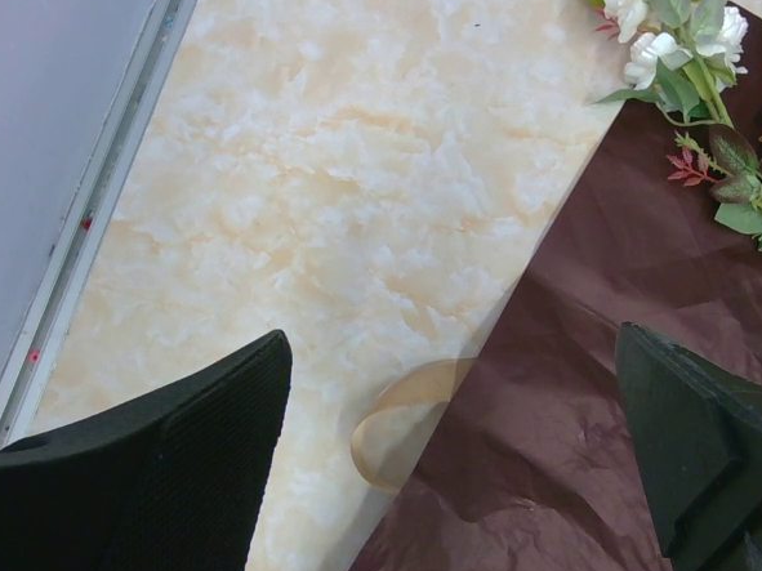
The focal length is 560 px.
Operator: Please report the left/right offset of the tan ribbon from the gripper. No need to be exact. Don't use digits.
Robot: Nineteen millimetres to the left
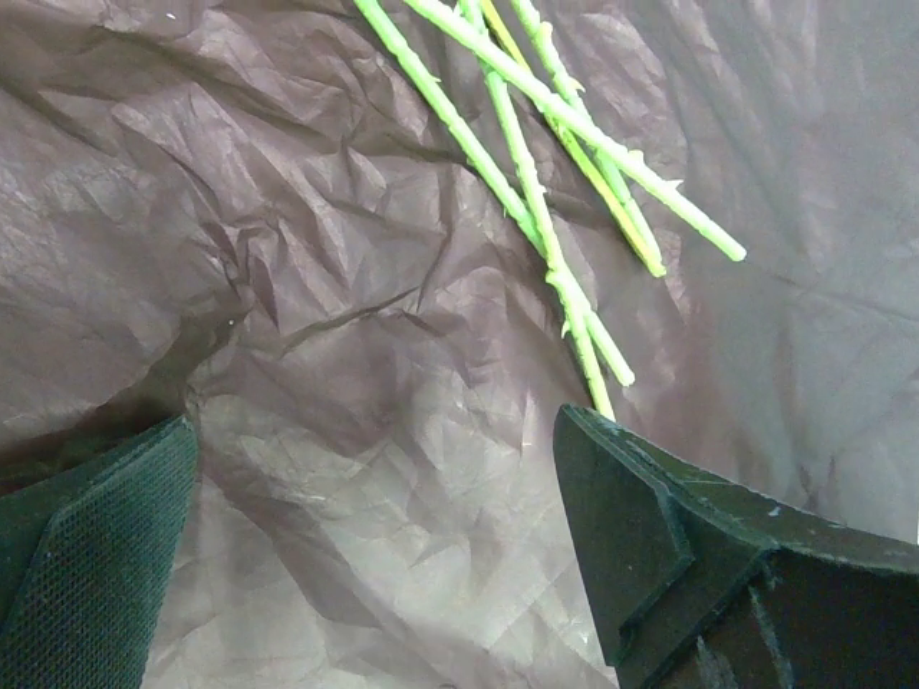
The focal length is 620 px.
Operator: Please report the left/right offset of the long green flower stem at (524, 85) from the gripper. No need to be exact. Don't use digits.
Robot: Thirty-nine millimetres to the right
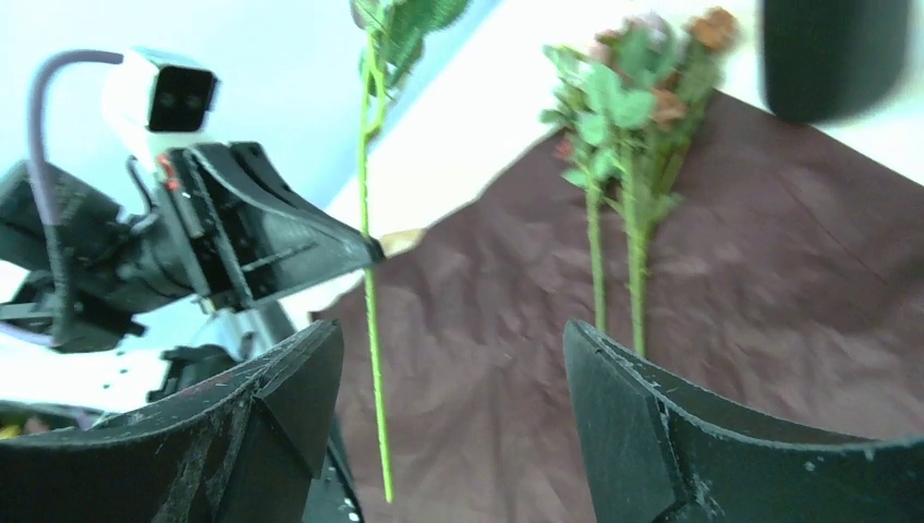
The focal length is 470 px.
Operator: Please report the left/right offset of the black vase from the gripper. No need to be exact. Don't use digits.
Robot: Two hundred seventy-six millimetres to the right
